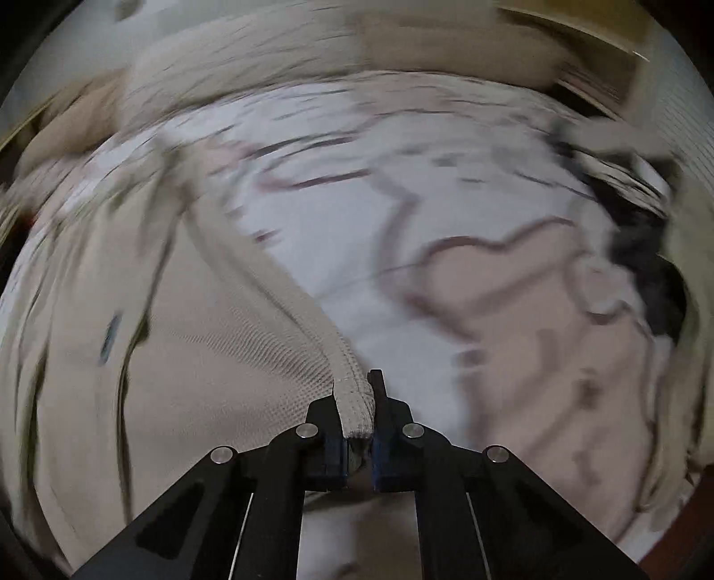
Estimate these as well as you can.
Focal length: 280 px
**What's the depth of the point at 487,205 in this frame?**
263 millimeters

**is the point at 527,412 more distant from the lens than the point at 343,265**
no

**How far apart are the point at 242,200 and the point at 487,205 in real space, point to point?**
265 millimeters

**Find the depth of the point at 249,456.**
67 millimeters

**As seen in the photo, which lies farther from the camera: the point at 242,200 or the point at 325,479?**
the point at 242,200

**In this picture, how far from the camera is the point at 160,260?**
210 millimeters

